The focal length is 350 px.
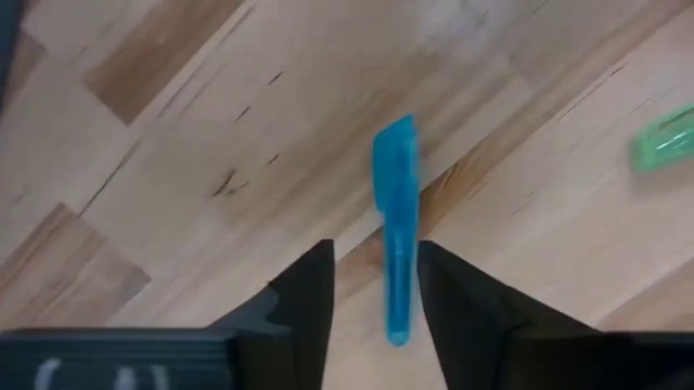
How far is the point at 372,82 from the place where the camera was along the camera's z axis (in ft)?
0.396

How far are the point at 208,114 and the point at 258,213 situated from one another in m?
0.040

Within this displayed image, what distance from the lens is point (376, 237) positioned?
0.137 meters

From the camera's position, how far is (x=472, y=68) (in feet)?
0.393

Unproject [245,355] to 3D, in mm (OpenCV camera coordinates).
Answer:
(-10, 16, 35)

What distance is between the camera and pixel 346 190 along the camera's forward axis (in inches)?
5.17

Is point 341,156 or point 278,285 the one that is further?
point 341,156

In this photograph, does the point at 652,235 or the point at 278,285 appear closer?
the point at 278,285

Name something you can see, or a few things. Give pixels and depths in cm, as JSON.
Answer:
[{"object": "light-blue marker", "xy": [396, 206], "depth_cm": 12.6}]

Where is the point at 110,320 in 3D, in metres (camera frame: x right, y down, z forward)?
(-0.100, 0.051, 0.145)

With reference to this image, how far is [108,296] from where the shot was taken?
0.142 metres

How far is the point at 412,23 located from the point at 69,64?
0.381 feet

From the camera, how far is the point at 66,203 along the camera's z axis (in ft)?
0.430

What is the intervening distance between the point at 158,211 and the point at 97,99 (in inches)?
1.74

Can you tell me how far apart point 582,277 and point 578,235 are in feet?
0.064

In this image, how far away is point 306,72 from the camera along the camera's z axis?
11.9 cm

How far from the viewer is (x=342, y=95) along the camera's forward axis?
0.400 feet
